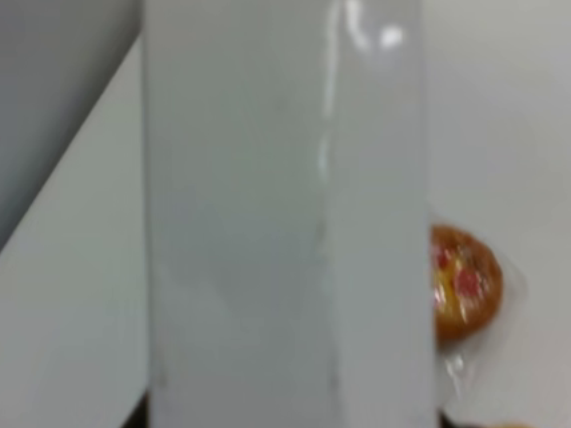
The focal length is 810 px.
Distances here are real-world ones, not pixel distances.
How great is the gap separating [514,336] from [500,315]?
0.047 feet

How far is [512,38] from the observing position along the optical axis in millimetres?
598

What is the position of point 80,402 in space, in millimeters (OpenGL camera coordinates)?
(-120, -110, -470)

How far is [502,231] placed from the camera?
20.35 inches

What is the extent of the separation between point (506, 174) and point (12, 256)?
326mm

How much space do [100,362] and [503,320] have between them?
9.47 inches

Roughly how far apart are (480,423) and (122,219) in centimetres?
25.6

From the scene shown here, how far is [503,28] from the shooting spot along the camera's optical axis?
1.979 ft

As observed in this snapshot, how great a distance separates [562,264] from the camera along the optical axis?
0.51 metres

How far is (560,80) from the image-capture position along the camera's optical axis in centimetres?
57.8

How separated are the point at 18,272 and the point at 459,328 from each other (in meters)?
0.28

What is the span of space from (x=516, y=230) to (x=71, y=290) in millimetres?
283

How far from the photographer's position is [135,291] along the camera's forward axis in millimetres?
508

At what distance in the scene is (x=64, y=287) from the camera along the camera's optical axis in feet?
1.67

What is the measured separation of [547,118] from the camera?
56.1cm

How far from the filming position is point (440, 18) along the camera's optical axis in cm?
61.0

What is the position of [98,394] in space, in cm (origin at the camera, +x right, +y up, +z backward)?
(-11.1, -10.6, -47.3)

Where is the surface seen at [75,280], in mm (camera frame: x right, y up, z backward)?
(-134, -43, -511)
